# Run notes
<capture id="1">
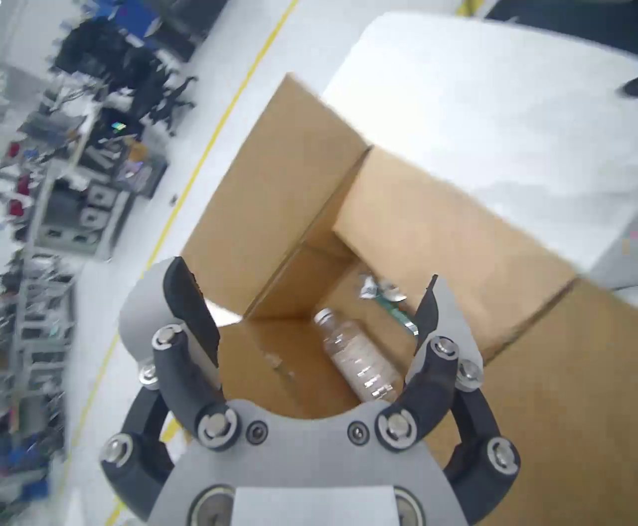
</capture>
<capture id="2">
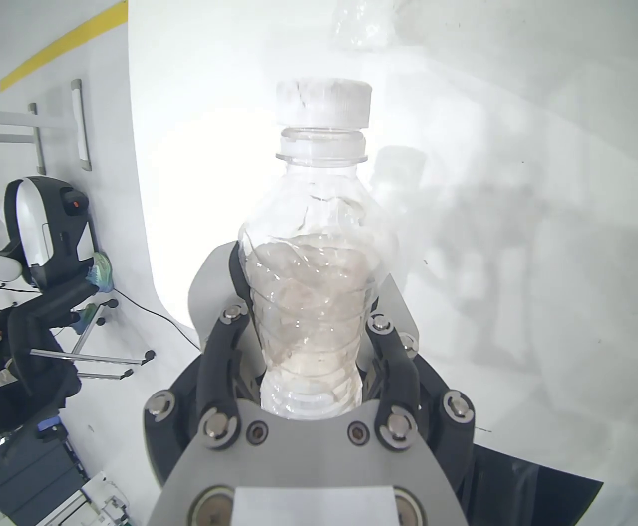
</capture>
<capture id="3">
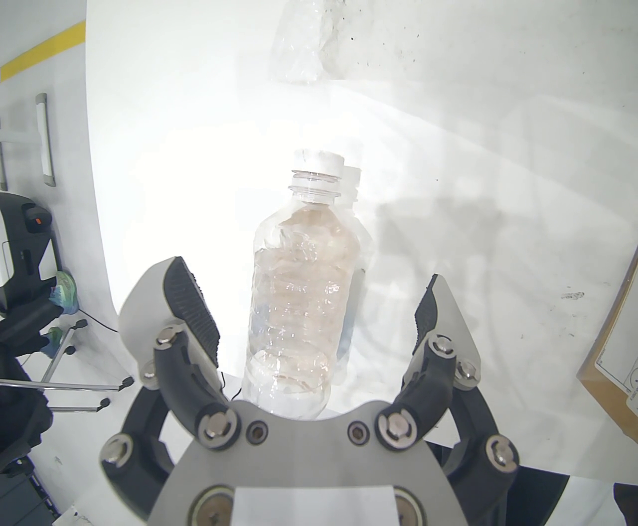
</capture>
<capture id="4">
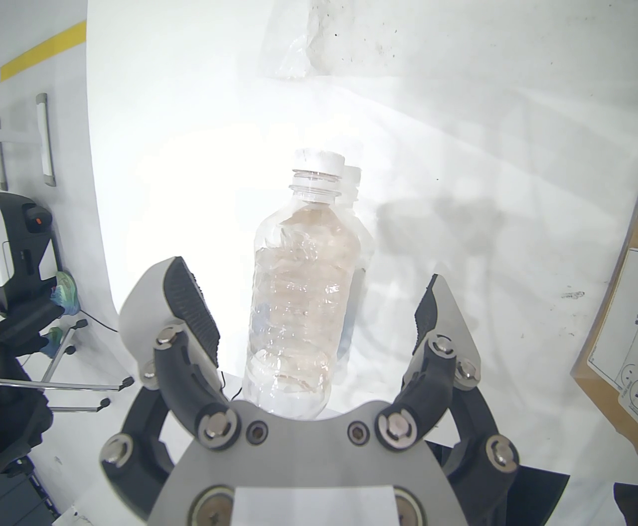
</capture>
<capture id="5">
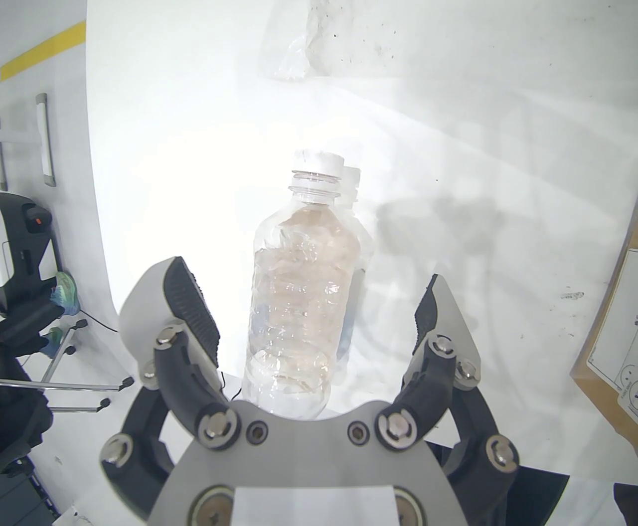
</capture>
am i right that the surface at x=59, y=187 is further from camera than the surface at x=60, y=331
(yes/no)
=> no
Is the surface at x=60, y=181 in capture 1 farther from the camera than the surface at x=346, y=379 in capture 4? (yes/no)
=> yes
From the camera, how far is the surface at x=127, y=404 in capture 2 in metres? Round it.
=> 1.9 m
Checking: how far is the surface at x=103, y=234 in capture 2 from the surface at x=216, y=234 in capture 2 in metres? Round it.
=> 1.6 m
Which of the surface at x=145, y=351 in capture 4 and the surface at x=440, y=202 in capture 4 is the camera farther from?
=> the surface at x=440, y=202 in capture 4
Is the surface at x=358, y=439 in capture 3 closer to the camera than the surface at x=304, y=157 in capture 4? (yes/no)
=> yes
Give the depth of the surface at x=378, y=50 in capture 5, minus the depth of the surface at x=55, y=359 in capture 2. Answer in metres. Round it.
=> -1.0 m
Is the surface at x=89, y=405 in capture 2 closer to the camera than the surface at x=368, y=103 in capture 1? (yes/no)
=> no
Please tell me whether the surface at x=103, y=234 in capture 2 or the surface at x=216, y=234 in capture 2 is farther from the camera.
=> the surface at x=103, y=234 in capture 2
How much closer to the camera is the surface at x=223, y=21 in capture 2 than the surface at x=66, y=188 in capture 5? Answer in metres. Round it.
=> 1.0 m
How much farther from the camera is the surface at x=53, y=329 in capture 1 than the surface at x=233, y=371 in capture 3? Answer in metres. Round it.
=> 3.0 m
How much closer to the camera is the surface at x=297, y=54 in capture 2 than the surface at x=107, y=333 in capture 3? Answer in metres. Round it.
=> 1.2 m
